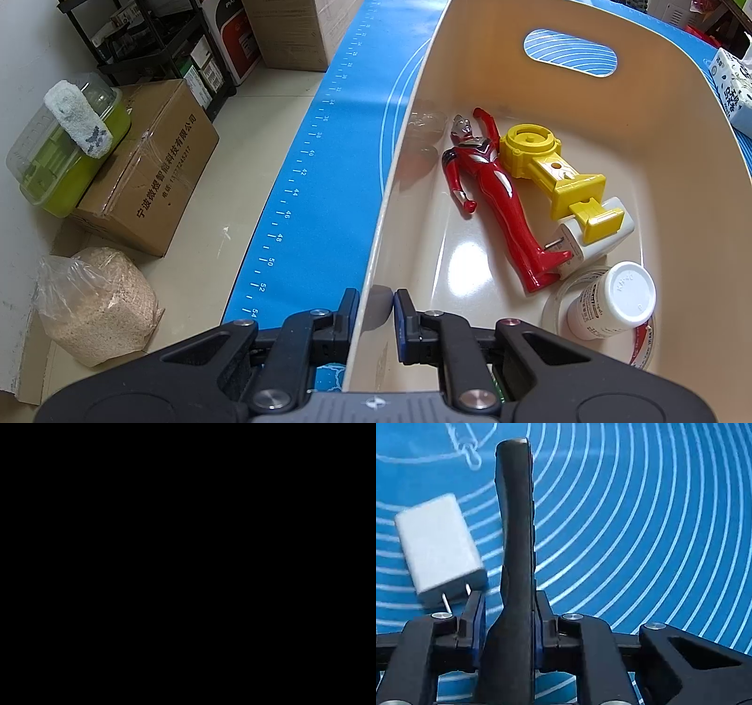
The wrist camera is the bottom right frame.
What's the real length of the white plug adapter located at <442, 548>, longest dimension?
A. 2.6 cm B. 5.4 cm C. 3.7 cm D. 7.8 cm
B

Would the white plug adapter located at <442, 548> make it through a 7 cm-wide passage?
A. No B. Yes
B

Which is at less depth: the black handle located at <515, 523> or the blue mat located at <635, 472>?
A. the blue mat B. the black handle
B

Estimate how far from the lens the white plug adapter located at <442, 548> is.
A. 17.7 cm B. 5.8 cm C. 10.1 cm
A

